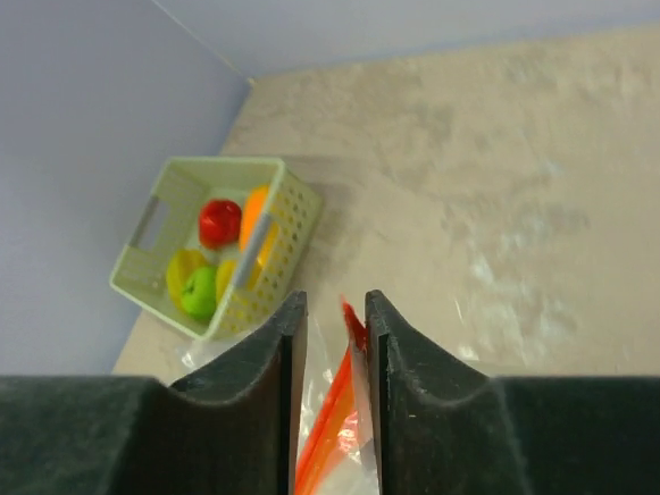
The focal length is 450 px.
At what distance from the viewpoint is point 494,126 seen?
421 millimetres

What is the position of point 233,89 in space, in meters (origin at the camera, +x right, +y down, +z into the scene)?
(-0.174, -0.286, 0.809)

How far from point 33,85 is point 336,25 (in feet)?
1.38

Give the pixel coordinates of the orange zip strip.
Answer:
[332, 411]

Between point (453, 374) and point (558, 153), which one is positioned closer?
point (453, 374)

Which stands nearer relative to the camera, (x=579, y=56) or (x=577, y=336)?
(x=577, y=336)

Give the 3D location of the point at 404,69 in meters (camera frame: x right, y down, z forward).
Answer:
(0.091, -0.215, 0.537)

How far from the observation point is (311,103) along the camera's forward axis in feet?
2.10

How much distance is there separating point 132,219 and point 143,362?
23.0cm

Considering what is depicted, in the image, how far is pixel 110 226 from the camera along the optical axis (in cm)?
70.9

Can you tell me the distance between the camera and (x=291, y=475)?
10.6 cm

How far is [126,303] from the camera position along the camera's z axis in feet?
2.44

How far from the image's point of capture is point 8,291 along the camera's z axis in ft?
2.08

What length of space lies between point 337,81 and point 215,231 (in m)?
0.27

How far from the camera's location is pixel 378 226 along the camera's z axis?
1.534 feet

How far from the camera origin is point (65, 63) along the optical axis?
24.92 inches

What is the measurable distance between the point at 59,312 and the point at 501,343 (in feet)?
2.11

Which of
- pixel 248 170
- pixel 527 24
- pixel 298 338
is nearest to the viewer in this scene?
pixel 298 338
